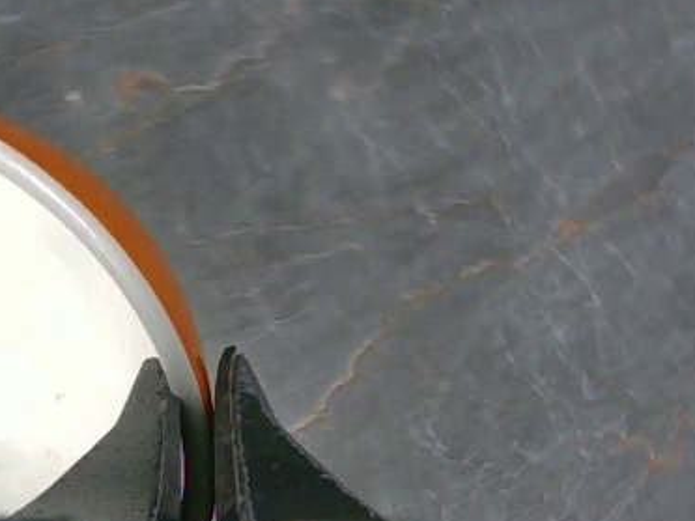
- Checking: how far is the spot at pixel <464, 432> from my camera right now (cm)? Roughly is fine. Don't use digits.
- Thirty-two centimetres.
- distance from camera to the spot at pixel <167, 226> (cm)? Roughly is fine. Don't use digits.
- Twenty-nine centimetres.
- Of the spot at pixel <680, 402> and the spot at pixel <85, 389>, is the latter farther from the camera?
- No.
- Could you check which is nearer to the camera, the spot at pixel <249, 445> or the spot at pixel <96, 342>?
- The spot at pixel <249, 445>.
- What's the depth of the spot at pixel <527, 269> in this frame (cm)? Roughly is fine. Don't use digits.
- Thirty-four centimetres.
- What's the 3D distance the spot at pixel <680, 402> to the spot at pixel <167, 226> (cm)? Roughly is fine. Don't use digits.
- Twenty-two centimetres.
